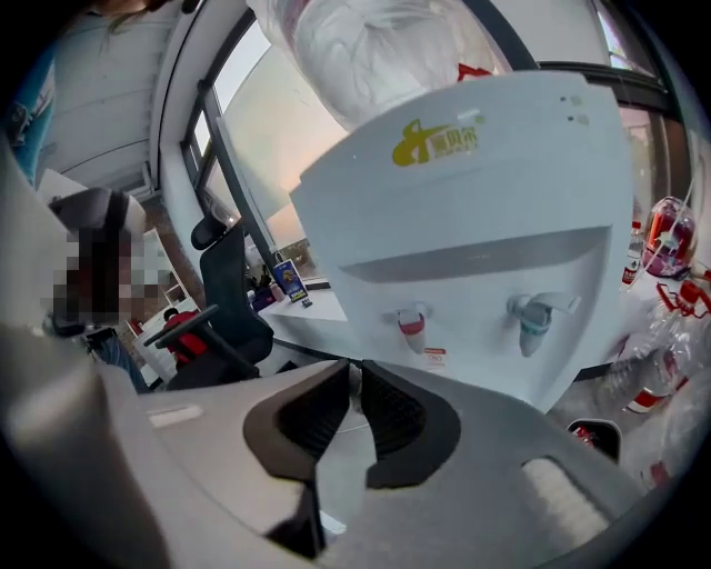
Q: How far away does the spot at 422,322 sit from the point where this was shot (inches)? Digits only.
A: 5.9
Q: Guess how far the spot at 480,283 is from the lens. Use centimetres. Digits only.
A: 13.5
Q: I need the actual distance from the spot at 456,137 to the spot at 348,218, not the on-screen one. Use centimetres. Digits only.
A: 9.9
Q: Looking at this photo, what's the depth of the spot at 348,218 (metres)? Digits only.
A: 0.139
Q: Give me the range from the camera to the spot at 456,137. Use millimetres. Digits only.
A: 72
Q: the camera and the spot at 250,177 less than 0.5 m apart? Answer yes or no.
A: no
